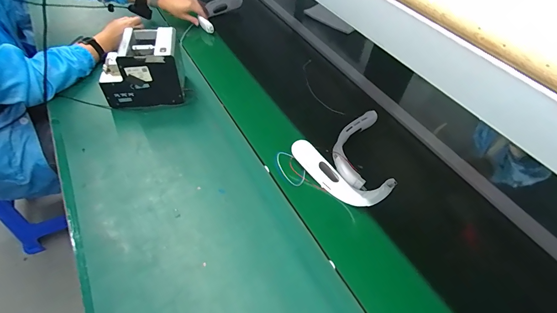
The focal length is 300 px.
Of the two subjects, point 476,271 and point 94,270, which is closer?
point 94,270

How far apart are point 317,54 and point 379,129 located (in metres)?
0.455

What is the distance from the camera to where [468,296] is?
4.051 feet

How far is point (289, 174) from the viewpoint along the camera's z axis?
686mm

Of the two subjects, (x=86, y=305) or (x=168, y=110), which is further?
(x=168, y=110)

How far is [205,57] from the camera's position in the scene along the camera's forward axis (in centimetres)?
106.3

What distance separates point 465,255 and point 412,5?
1.353 metres

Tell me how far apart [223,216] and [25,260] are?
1.164 metres

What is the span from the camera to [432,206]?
4.504ft

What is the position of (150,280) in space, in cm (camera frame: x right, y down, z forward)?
(-21.7, 21.1, 51.0)

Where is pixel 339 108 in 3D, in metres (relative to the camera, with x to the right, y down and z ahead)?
(0.283, -0.222, 1.400)

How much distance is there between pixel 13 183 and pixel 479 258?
168.4 centimetres

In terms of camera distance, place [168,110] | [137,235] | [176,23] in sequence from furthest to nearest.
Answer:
[176,23], [168,110], [137,235]

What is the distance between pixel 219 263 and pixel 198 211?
116 mm

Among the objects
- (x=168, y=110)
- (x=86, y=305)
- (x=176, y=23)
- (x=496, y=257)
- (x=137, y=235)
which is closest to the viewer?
(x=86, y=305)

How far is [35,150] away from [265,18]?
35.60 inches

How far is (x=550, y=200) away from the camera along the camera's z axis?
4.700 feet

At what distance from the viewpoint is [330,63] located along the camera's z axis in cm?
129.0

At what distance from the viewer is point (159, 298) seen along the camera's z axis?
19.42 inches

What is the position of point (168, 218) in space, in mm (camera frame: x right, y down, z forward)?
(-213, 120, 586)

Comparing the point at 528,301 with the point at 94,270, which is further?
the point at 528,301

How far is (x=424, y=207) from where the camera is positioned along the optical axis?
1.389m

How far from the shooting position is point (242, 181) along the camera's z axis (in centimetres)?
65.6
